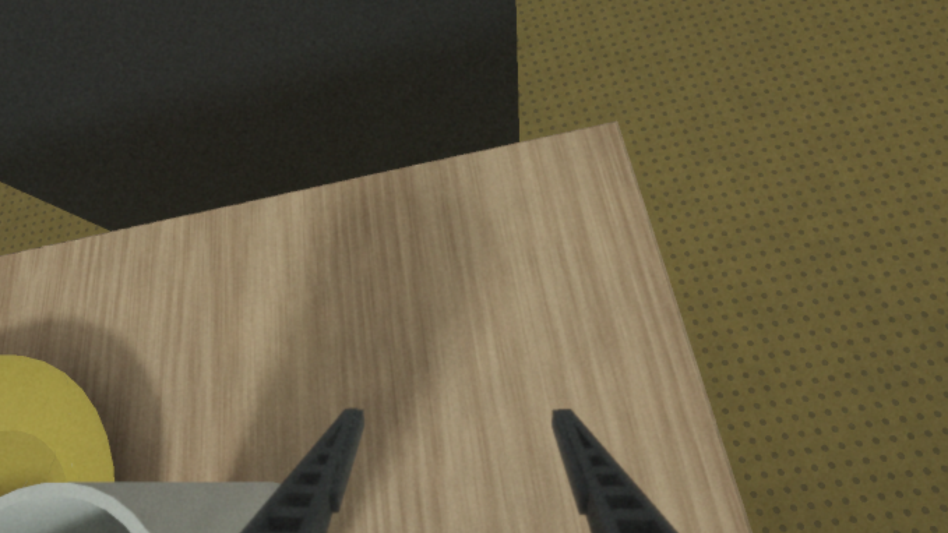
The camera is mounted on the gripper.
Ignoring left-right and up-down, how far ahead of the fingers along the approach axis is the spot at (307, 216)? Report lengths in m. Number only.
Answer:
0.152
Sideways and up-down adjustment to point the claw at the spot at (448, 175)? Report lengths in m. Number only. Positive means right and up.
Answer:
(-0.004, 0.040)
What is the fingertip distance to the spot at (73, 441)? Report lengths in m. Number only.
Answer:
0.215
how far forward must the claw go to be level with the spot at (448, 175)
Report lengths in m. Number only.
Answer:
0.154
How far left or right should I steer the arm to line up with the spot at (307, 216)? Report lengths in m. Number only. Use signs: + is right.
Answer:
-0.080
